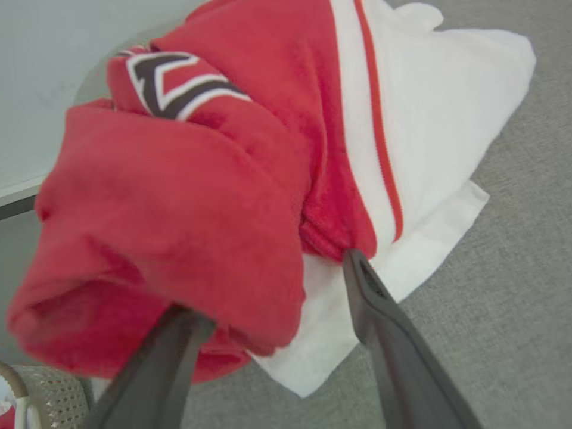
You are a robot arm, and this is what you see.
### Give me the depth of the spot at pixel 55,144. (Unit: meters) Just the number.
0.417

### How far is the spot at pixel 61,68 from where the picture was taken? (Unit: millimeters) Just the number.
331

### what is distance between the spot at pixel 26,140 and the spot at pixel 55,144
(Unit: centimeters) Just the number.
3.3

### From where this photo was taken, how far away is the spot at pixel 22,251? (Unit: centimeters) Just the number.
50.9

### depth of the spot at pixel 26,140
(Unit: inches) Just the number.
15.6

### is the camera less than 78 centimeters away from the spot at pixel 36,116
yes

